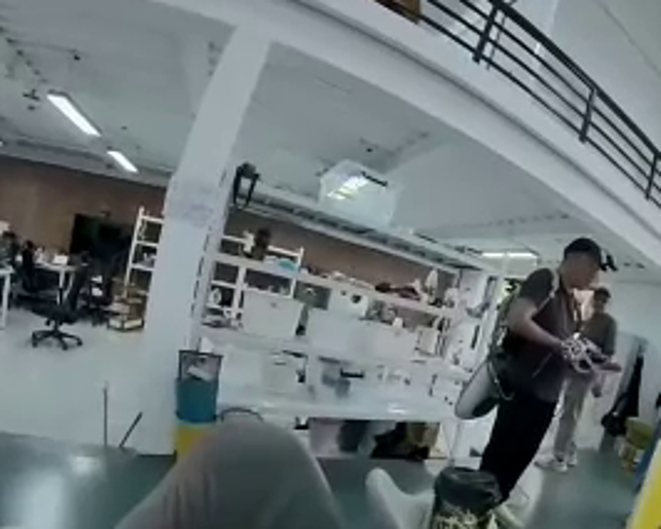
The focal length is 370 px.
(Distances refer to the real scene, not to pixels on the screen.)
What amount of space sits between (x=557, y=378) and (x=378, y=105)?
6.613 feet

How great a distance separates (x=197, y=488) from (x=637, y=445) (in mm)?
3912

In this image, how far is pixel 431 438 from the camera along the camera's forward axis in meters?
2.650

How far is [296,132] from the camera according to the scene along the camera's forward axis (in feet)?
12.922

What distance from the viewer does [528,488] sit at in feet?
7.228

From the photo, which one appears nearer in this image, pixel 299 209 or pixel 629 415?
pixel 299 209

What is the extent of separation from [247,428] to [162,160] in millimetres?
6235

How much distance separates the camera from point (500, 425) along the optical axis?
1.625 metres

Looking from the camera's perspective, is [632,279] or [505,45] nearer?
[505,45]

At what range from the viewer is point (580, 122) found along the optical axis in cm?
293.4

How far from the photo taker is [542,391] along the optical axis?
151.3cm

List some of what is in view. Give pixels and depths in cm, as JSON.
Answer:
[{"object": "cup", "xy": [460, 505], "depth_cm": 35.5}]

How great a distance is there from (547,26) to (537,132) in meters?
1.465

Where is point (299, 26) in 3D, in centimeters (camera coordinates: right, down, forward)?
(-24.4, -134.5, 214.2)

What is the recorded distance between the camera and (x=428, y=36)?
220.9cm

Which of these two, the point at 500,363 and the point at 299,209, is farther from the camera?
the point at 299,209

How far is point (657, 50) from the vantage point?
314.6cm

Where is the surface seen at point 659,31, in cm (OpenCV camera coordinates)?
(340.3, -304.7, 309.4)
